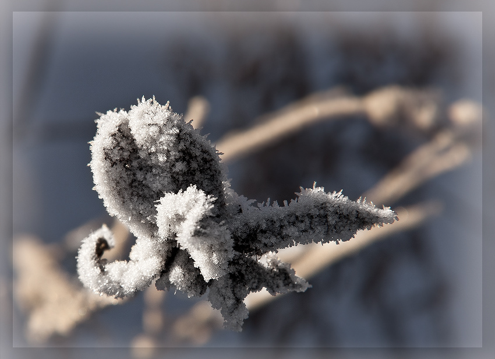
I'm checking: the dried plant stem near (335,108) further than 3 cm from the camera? Yep
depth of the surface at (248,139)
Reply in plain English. The surface at (248,139) appears at a camera distance of 6.1 cm.
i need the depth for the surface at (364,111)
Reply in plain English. From the lens, the surface at (364,111) is about 6.4 cm away.
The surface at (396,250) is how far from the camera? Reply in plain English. From the lens, the surface at (396,250) is about 6.2 cm away.
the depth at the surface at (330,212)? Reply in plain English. The estimated depth of the surface at (330,212) from the camera is 2.0 cm.
